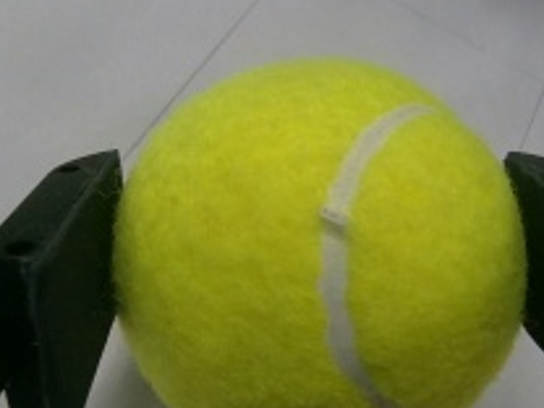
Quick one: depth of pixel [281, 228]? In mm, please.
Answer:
77 millimeters
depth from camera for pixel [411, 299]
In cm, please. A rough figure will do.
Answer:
8 centimeters
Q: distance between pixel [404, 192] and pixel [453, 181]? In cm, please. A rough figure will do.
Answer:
1 centimeter
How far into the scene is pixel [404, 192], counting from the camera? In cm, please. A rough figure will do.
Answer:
8 centimeters
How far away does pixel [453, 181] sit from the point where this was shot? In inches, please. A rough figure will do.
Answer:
3 inches
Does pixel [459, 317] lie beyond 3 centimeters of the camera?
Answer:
yep
